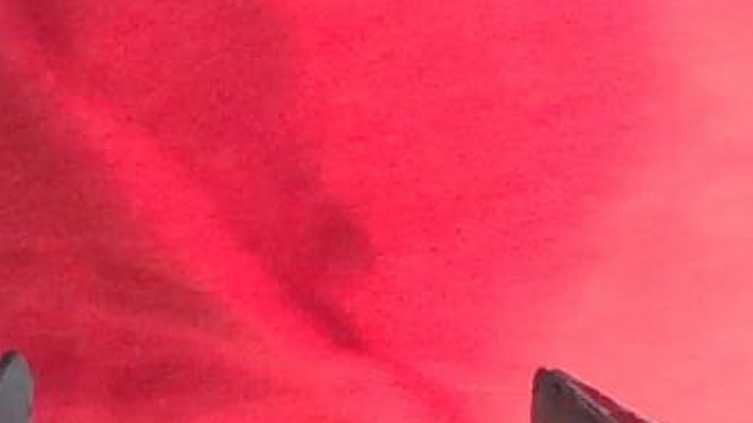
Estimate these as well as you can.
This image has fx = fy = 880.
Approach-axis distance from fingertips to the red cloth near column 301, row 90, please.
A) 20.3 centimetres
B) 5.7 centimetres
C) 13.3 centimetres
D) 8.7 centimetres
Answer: B) 5.7 centimetres
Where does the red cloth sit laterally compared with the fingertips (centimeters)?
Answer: Right 0.3 centimetres.
